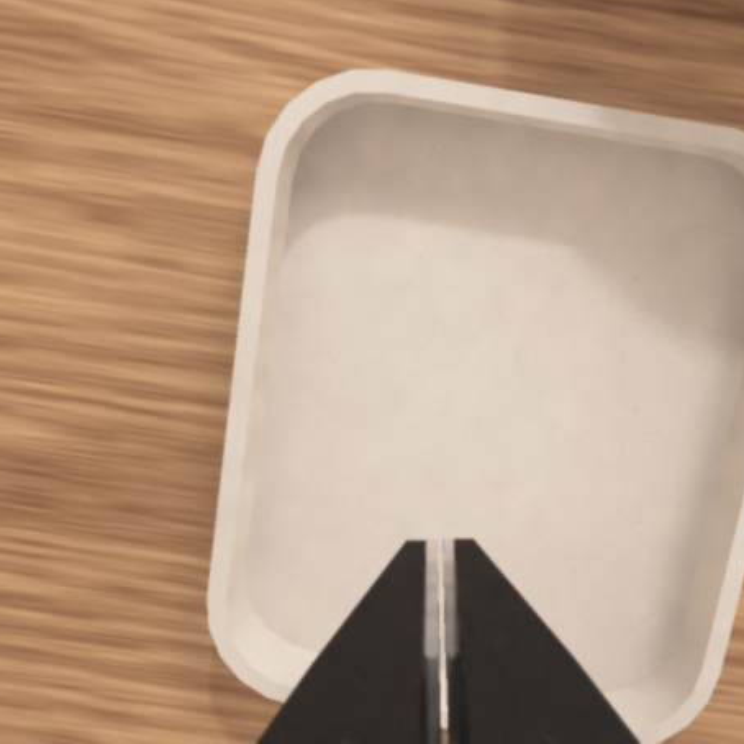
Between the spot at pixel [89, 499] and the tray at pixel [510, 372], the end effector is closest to the tray at pixel [510, 372].
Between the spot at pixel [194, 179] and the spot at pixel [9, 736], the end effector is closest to the spot at pixel [194, 179].
